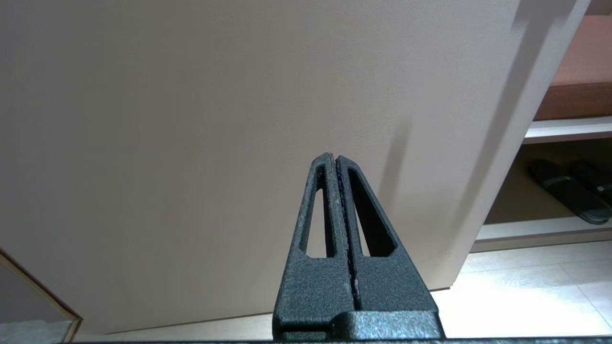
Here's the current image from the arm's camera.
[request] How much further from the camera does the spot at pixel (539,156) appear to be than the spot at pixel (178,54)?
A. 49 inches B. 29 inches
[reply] B. 29 inches
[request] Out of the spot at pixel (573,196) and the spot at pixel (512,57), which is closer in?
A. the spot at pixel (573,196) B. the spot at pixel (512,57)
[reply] B. the spot at pixel (512,57)
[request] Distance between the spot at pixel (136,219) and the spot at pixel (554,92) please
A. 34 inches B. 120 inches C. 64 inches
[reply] A. 34 inches
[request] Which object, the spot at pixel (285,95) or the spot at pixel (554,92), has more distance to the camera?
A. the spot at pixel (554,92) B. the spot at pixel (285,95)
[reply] A. the spot at pixel (554,92)
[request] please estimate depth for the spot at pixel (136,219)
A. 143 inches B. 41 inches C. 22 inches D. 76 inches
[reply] C. 22 inches
